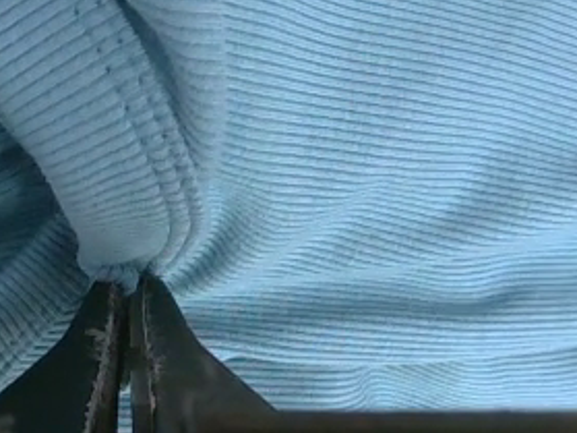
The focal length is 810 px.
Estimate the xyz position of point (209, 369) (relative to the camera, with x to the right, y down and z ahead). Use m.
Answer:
(-0.010, 0.019, 0.100)

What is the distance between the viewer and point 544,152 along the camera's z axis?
0.18 m

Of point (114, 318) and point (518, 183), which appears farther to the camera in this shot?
point (518, 183)

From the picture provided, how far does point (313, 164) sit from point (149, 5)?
4.4 cm

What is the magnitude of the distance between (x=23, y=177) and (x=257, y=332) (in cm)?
5.7

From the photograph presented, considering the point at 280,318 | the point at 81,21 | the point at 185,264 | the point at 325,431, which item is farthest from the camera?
the point at 280,318

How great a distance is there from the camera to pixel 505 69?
16.6 centimetres

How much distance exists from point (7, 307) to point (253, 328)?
0.165 ft

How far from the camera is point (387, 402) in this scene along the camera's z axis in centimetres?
18.3

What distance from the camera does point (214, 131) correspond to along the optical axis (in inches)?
5.12

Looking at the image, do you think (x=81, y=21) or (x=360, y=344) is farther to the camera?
(x=360, y=344)

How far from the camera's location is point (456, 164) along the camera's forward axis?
16.8cm

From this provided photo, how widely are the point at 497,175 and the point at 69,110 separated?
0.313 ft

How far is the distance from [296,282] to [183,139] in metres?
0.05

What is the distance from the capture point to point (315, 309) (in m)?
0.17

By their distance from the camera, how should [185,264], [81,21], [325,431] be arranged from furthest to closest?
1. [185,264]
2. [81,21]
3. [325,431]

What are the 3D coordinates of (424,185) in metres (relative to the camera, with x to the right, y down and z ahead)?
(0.026, -0.006, 0.166)

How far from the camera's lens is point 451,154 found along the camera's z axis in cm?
16.6

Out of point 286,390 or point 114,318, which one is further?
point 286,390

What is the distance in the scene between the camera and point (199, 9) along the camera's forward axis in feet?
0.39

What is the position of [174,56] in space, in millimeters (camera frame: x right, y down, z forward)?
(-17, -24, 122)

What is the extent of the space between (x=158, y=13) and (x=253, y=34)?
0.02 meters

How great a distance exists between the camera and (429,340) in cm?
18.1
